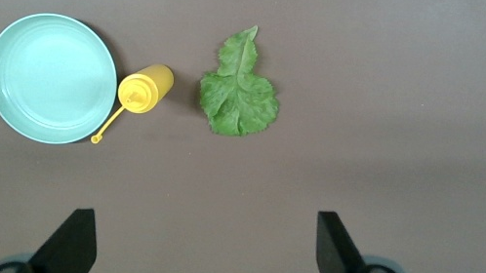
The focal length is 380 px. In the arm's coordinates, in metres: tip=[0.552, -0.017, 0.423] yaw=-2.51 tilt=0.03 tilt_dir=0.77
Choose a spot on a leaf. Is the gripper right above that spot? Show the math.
Leaf: pixel (239, 104)
Spot straight below the gripper: (232, 89)
Offset right in the image ≈ 0.011 m
Offset up in the image ≈ -0.024 m
Image right, in the arm's axes = (cos(yaw), sin(yaw)) = (cos(-2.51), sin(-2.51)) = (-0.807, -0.590)
Image up, in the arm's axes = (-sin(yaw), cos(yaw)) = (0.590, -0.807)
Move = offset right × image right + offset up × image up = 0.011 × (-0.807, -0.590) + (-0.024) × (0.590, -0.807) = (-0.023, 0.013) m
New position = tip + move = (0.552, -0.017) + (-0.023, 0.013) = (0.529, -0.004) m
Length of the move = √((-0.023)² + 0.013²) = 0.026 m
Lined up (within 0.02 m)? 0.026 ≥ 0.02, so no
